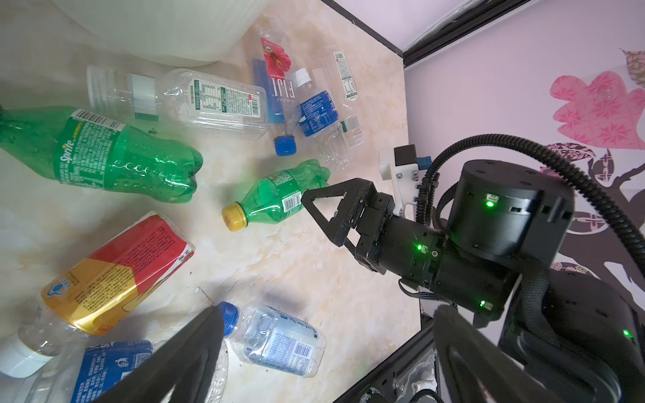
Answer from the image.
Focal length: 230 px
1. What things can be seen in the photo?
Plastic bottles, a black robot arm, a tabletop, a pink heart on the wall
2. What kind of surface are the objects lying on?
A pale, beige tabletop
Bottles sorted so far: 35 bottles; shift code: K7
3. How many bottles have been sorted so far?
35 bottles
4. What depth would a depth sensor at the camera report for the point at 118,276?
approximately 187 millimetres
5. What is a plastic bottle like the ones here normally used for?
It is normally used to hold drinks.
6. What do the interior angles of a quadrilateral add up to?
The interior angles of a quadrilateral add up to 360 degrees.
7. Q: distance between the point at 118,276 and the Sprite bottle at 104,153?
approximately 95 millimetres
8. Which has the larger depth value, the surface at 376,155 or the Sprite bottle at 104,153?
the surface at 376,155
